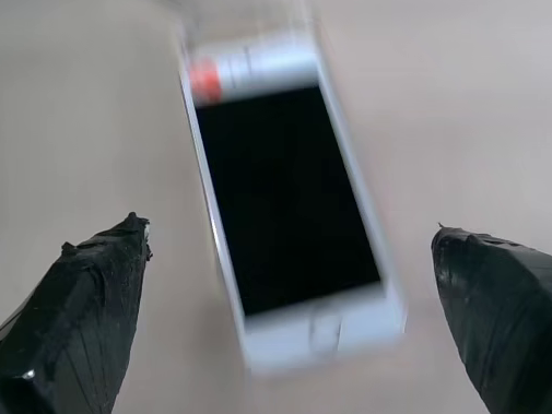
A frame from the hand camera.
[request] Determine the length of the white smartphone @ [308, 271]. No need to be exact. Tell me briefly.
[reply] Around 13cm, longest side.
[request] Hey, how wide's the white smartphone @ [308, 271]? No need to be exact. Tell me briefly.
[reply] Best guess: 6cm.
